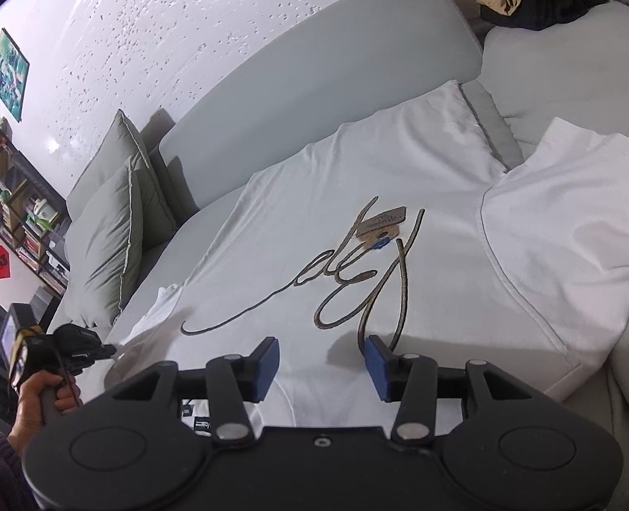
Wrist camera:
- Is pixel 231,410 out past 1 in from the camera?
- Yes
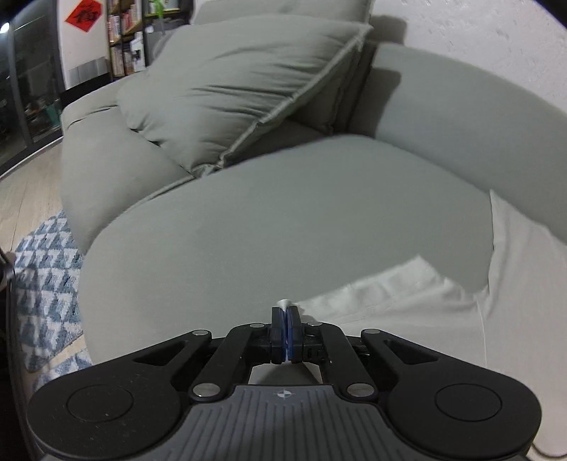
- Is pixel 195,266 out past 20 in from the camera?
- No
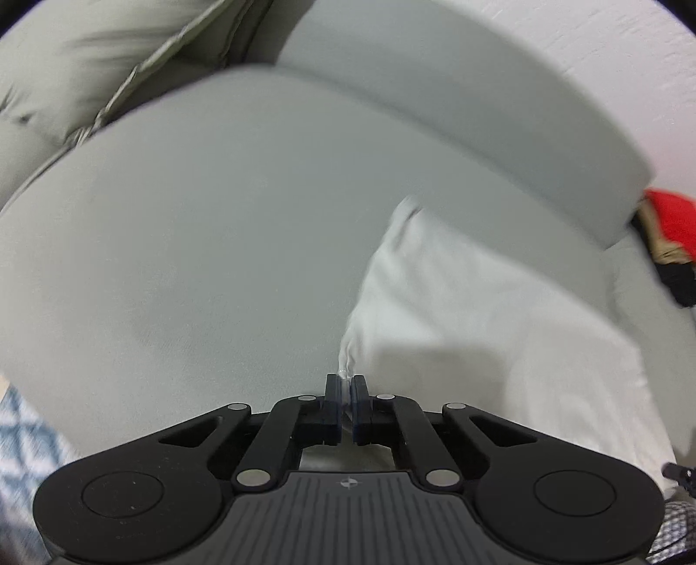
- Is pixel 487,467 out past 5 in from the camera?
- No
